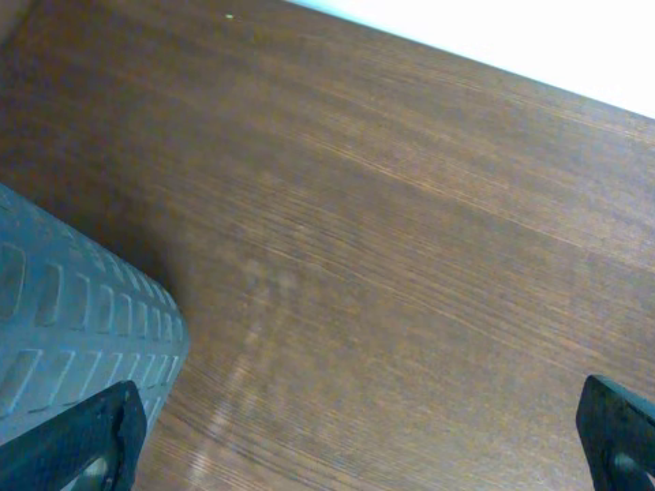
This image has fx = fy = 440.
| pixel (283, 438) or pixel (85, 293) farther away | Pixel (283, 438). |
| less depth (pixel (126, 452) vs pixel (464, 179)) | Pixel (126, 452). |
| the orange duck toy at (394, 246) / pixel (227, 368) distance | Orange duck toy not visible. |
